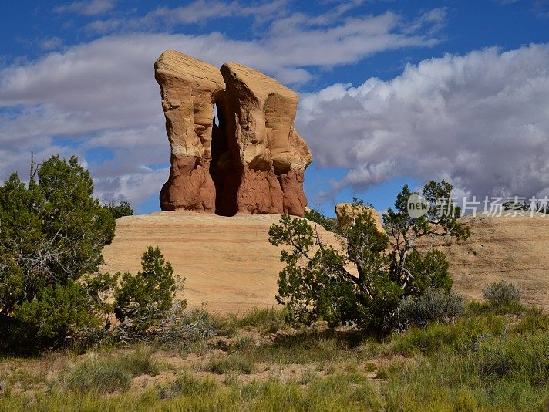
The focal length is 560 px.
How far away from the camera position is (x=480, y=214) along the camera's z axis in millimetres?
24136

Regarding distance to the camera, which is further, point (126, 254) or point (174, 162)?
point (174, 162)

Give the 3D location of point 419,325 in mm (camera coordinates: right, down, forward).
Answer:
(3409, 2827, 13318)

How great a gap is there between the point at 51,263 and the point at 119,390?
16.0 ft

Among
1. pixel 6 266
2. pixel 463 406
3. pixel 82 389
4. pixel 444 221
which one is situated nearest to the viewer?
pixel 463 406

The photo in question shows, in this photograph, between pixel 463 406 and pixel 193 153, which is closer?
pixel 463 406

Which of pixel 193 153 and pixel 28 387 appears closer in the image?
pixel 28 387

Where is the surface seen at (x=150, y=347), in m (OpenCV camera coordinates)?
(-2.92, 3.34, 13.29)

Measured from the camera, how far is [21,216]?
12314 mm

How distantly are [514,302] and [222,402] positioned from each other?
38.3ft

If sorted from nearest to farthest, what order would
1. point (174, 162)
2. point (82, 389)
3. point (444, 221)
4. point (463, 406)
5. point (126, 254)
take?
point (463, 406) → point (82, 389) → point (444, 221) → point (126, 254) → point (174, 162)

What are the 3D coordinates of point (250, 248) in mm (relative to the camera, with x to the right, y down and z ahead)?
(-1115, 1988, 26664)

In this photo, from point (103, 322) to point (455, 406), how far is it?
29.3ft

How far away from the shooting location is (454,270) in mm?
22137

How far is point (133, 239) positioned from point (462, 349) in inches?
709

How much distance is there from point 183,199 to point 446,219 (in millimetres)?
19661

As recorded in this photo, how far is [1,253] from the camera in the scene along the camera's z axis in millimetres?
12093

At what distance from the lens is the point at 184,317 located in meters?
14.9

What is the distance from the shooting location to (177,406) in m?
6.99

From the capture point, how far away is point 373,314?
13254 mm

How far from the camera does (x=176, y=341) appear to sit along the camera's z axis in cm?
1408

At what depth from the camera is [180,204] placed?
3119 cm

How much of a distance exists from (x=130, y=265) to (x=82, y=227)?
10719 millimetres
